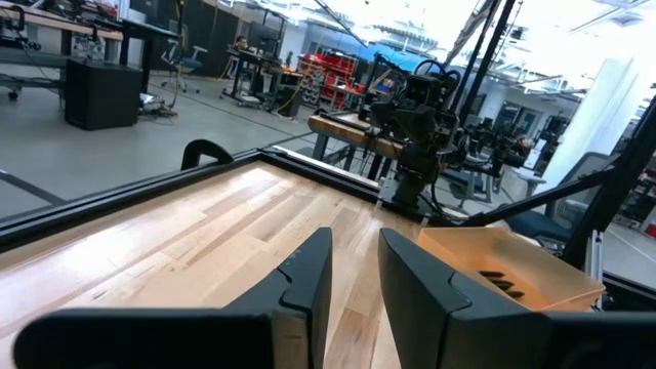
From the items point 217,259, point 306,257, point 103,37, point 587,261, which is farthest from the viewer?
point 103,37

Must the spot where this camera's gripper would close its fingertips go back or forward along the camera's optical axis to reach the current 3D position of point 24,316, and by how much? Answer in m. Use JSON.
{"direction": "forward", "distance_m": 0.156}

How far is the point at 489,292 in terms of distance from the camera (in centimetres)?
6.5

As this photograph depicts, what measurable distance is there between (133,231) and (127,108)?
366.6 cm

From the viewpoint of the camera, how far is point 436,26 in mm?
4784

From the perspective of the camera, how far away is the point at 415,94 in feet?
2.295

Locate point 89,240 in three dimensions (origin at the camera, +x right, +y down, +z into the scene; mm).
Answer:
(-271, 60, 370)

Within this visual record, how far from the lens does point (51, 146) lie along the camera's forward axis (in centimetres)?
264.7

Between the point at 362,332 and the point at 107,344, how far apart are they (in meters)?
0.361

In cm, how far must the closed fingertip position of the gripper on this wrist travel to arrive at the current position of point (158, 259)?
34.2

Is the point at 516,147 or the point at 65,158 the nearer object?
the point at 516,147

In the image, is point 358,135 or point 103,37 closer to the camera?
point 358,135

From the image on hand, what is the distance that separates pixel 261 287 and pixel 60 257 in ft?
1.234

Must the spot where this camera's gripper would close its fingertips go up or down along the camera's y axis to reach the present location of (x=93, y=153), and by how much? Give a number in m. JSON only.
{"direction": "up", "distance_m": 0.303}

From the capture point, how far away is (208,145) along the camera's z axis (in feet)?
2.238

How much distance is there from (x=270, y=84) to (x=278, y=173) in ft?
17.969

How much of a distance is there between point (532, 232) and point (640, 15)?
356.5cm

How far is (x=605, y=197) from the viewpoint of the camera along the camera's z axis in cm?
63.6

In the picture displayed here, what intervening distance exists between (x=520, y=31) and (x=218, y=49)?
4728 millimetres

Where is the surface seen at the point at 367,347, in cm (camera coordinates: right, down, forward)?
(3.8, 16.7, 34.3)

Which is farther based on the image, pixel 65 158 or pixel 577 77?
pixel 577 77

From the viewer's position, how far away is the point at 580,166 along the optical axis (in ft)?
7.865

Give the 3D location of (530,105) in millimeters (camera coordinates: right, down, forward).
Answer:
(2883, -1187, 4745)

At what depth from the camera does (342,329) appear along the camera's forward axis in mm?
359

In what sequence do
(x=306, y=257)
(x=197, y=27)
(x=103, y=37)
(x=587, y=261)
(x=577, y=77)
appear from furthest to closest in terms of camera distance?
(x=197, y=27) > (x=577, y=77) > (x=103, y=37) > (x=587, y=261) > (x=306, y=257)

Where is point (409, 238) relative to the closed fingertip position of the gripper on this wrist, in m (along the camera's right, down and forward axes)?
(0.143, 0.080, 0.535)

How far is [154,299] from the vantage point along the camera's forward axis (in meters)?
0.320
